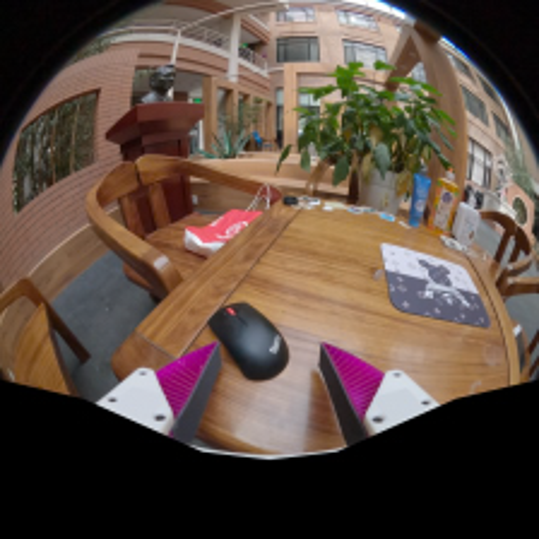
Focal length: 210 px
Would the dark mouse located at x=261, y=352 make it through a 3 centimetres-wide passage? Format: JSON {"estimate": false}
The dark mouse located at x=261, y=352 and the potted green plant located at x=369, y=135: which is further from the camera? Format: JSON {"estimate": "potted green plant"}
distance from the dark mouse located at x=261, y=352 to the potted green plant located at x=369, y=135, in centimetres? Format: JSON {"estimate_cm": 100}
